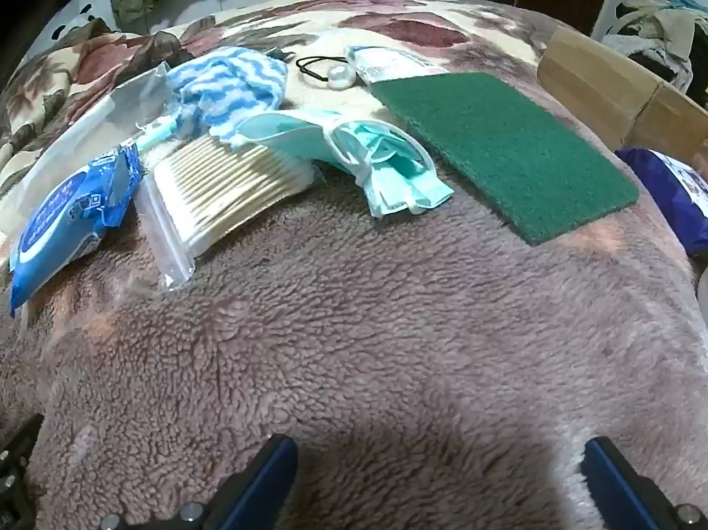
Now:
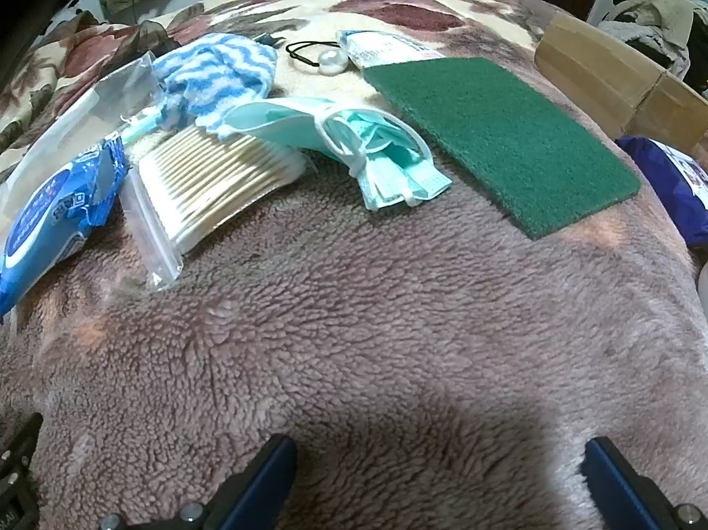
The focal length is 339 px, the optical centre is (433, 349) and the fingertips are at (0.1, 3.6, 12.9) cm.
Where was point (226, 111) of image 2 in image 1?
[239, 122]
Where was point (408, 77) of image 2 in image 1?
[413, 92]
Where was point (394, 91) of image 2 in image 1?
[400, 105]
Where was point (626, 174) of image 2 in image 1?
[625, 183]
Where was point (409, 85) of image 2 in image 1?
[414, 99]
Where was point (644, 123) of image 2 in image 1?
[643, 134]
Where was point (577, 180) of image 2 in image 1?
[575, 189]
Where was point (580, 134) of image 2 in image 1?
[579, 145]
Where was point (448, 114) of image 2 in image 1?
[451, 127]
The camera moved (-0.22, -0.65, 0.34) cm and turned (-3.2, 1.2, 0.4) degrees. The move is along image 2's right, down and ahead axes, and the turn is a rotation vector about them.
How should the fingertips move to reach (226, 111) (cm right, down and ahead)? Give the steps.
Match in image 1: (239, 122)
Lens distortion: too large to triangulate
Depth ≈ 10.8 cm
Right of the camera ≈ -9.9 cm
Down from the camera ≈ -11.4 cm
From the fingertips = (right, down, depth) - fingertips = (-9.9, -11.4, 10.8) - (0.1, 3.6, 12.9) = (-10.0, -15.0, -2.1) cm
Between the fingers? no
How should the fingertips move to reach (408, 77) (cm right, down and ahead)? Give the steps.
Match in image 1: (413, 92)
Lens distortion: too large to triangulate
Depth ≈ 14.6 cm
Right of the camera ≈ -1.4 cm
Down from the camera ≈ -15.5 cm
From the fingertips = (right, down, depth) - fingertips = (-1.4, -15.5, 14.6) - (0.1, 3.6, 12.9) = (-1.5, -19.1, 1.7) cm
Between the fingers? no
